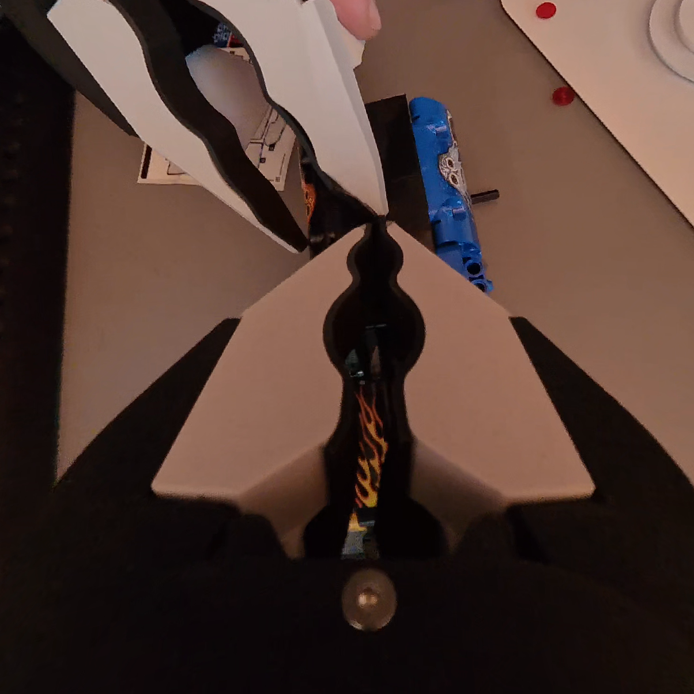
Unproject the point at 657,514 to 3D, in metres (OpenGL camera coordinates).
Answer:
(0.041, -0.021, -0.063)

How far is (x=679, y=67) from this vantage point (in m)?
0.205

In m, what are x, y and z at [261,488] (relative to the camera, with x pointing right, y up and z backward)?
(-0.012, -0.018, -0.069)

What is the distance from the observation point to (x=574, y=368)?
8.3 cm

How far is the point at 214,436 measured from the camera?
0.246 ft

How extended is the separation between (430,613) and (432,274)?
0.071 metres

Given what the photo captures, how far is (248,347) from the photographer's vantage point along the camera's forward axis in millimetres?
90

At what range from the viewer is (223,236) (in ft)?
0.897

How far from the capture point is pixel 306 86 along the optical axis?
11.6 cm

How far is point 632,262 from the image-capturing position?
0.206 m

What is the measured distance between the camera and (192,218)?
0.927ft

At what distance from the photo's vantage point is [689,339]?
0.637 ft

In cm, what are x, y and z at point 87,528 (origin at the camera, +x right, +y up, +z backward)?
(-3.3, -2.2, -6.5)
